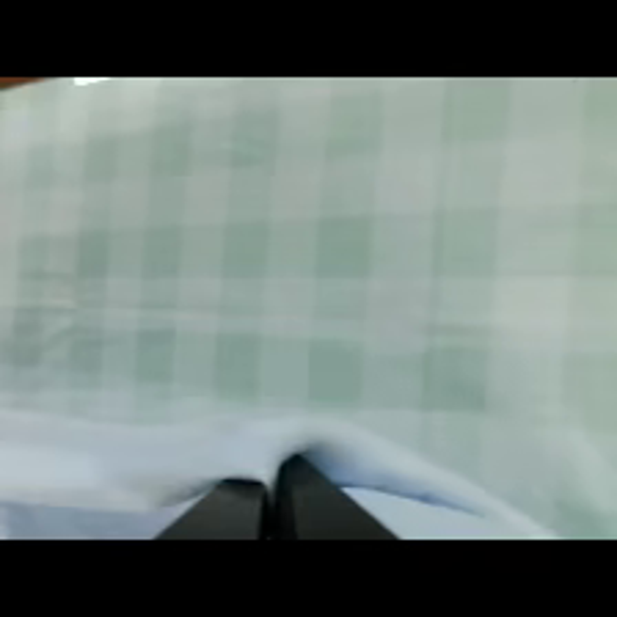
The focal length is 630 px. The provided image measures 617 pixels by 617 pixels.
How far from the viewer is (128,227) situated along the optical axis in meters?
0.52

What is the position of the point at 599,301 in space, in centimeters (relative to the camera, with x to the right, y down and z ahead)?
(17.6, -2.2, 33.7)

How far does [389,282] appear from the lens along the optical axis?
399 millimetres

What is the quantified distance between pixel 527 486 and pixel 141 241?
33.2 cm

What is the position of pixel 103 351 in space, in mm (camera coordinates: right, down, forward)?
(-137, 7, 527)

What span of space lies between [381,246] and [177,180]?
181mm

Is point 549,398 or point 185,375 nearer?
point 549,398

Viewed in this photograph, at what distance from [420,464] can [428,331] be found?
80 millimetres

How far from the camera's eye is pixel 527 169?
14.30 inches

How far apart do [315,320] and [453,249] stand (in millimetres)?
100

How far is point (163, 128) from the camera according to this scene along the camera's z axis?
505 mm

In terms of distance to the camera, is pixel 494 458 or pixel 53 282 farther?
pixel 53 282

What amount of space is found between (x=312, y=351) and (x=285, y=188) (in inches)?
4.64

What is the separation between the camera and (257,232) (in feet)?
1.49

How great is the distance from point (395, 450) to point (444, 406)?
41 mm

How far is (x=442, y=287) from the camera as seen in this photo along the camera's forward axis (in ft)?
1.25

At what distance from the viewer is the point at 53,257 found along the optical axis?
0.56 meters

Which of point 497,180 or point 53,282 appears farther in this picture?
point 53,282

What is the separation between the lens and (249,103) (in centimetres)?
46.6

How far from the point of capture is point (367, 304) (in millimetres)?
405

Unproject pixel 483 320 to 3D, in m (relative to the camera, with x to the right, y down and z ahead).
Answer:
(0.125, -0.013, 0.366)
